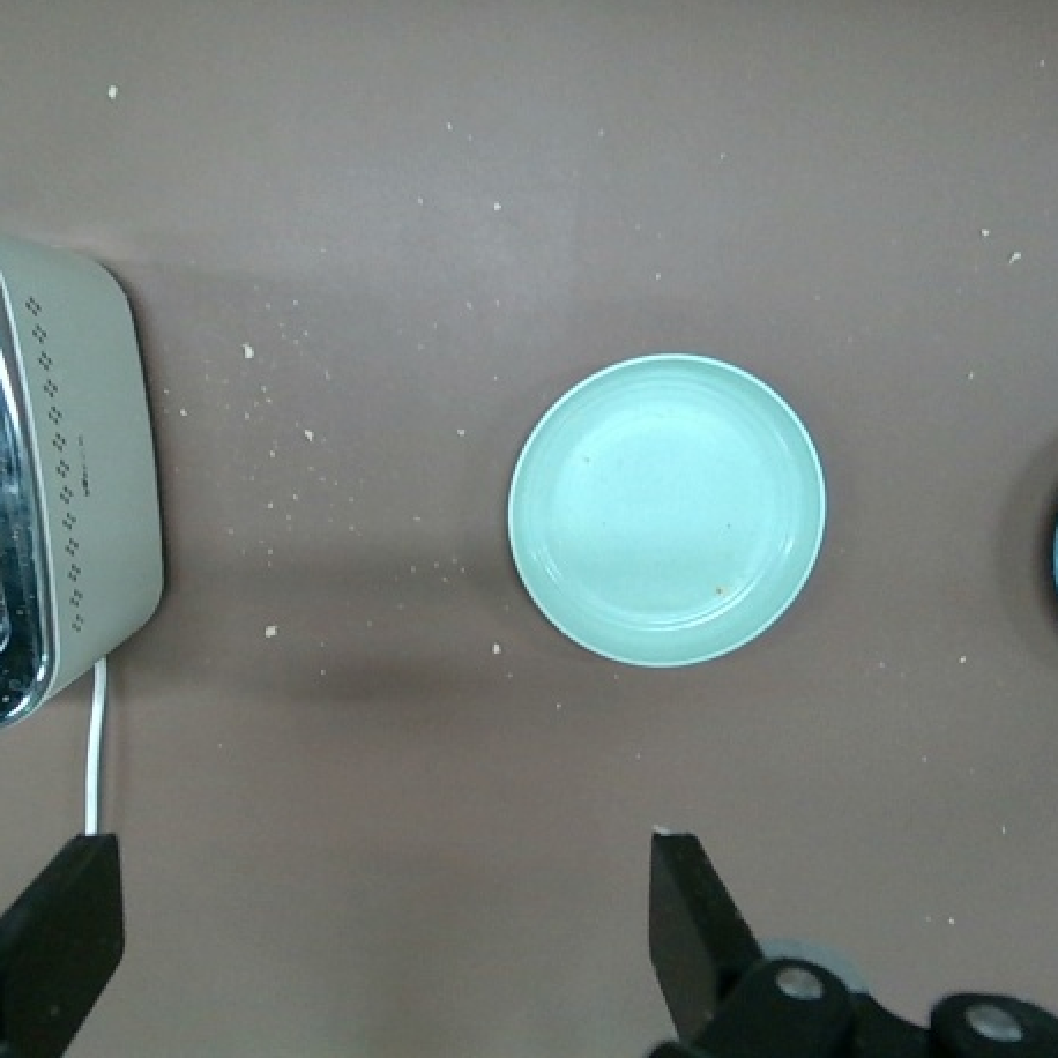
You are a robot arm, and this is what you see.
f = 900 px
[request] Find the depth of the pale green plate @ [666, 486]. Report lengths in inches. Digits only.
[reply] 22.7
[request] Can you estimate how wide the pale green plate @ [666, 486] actually is? Report lengths in inches. Digits only.
[reply] 7.8
